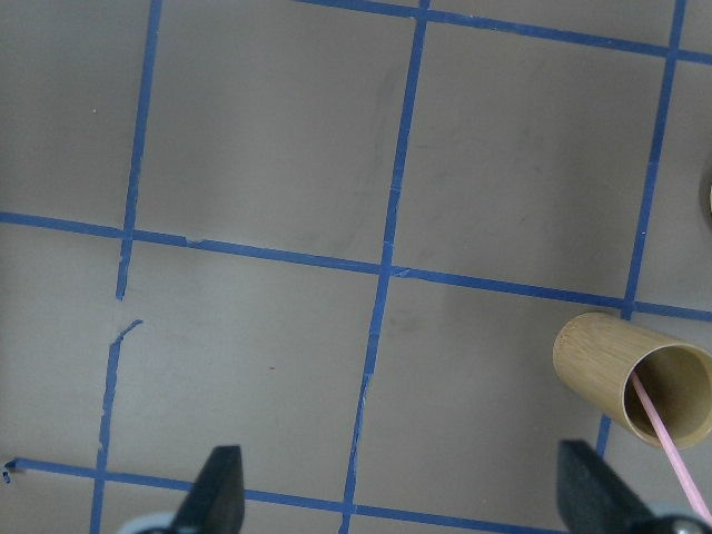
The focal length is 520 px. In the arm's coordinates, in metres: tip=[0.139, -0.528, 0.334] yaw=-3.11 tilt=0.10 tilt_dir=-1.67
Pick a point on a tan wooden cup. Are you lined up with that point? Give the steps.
Tan wooden cup: pixel (599, 347)
Going straight down, the gripper lands at: (368, 321)
Error right in the picture ~ 0.188 m
Error up in the picture ~ -0.016 m
Picture right, in the arm's axes = (cos(yaw), sin(yaw)) = (cos(-3.11), sin(-3.11)) = (-1.000, -0.032)
Picture up, in the arm's axes = (-sin(yaw), cos(yaw)) = (0.032, -1.000)
Move = error right * picture right + error up * picture up = 0.188 * (-1.000, -0.032) + (-0.016) * (0.032, -1.000) = (-0.189, 0.010) m
New position = tip + move = (0.139, -0.528) + (-0.189, 0.010) = (-0.050, -0.518) m
Distance to move = sqrt((-0.189)**2 + 0.010**2) = 0.189 m
Lined up (within 0.02 m)? 0.189 >= 0.02, so no
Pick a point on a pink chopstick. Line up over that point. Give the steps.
Pink chopstick: pixel (691, 490)
Going straight down, the gripper lands at: (368, 321)
Error right in the picture ~ 0.210 m
Error up in the picture ~ -0.099 m
Picture right, in the arm's axes = (cos(yaw), sin(yaw)) = (cos(-3.11), sin(-3.11)) = (-1.000, -0.032)
Picture up, in the arm's axes = (-sin(yaw), cos(yaw)) = (0.032, -1.000)
Move = error right * picture right + error up * picture up = 0.210 * (-1.000, -0.032) + (-0.099) * (0.032, -1.000) = (-0.213, 0.092) m
New position = tip + move = (0.139, -0.528) + (-0.213, 0.092) = (-0.074, -0.436) m
Distance to move = sqrt((-0.213)**2 + 0.092**2) = 0.232 m
Already lined up (within 0.02 m)? 0.232 >= 0.02, so no
